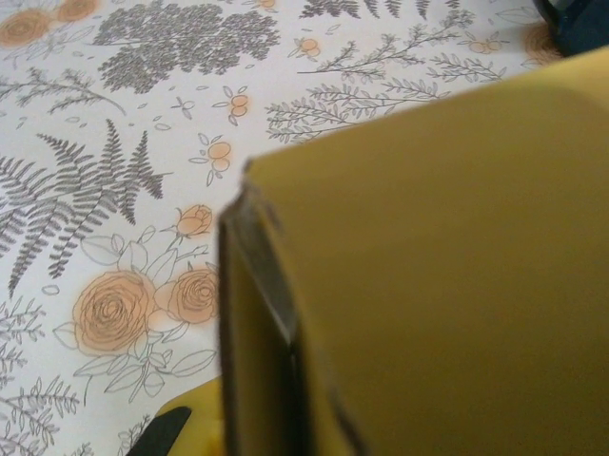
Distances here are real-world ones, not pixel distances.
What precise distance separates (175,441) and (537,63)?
262 millimetres

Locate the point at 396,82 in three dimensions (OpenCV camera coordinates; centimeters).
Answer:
(5.3, -8.8, 22.1)

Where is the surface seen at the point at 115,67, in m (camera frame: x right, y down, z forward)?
(-0.128, -0.107, 0.244)

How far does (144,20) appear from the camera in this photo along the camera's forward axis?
26.2 cm

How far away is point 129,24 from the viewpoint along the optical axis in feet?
0.859

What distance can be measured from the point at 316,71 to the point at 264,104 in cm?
4.0

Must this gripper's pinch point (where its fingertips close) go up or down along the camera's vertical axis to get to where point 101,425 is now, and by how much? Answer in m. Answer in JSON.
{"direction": "down", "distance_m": 0.049}

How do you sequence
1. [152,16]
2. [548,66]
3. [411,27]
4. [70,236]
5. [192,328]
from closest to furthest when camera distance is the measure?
[192,328], [70,236], [548,66], [411,27], [152,16]

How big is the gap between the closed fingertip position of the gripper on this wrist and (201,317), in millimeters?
93

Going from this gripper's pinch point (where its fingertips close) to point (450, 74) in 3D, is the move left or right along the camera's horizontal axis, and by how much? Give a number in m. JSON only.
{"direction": "right", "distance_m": 0.084}

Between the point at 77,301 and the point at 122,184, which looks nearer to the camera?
the point at 77,301

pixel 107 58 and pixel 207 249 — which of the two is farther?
pixel 107 58

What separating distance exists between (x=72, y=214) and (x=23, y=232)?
2.7 centimetres

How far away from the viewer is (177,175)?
0.672 feet

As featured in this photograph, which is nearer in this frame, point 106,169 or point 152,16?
point 106,169

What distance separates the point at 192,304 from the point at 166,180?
7.3 centimetres

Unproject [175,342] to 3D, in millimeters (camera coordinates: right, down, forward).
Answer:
(-60, 52, 167)

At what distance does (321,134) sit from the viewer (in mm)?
208

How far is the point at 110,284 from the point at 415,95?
194 mm

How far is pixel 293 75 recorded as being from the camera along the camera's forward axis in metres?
0.229

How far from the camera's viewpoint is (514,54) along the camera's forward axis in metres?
0.223

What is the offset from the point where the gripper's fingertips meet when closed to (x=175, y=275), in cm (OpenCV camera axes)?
(-6.6, -1.2, 8.7)

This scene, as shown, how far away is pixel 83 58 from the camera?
25.1 cm

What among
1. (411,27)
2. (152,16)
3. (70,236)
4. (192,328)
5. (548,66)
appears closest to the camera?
(192,328)

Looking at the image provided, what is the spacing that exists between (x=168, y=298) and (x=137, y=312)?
0.016 metres

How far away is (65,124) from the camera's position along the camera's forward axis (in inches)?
8.92

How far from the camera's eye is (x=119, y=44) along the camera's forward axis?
0.254 m
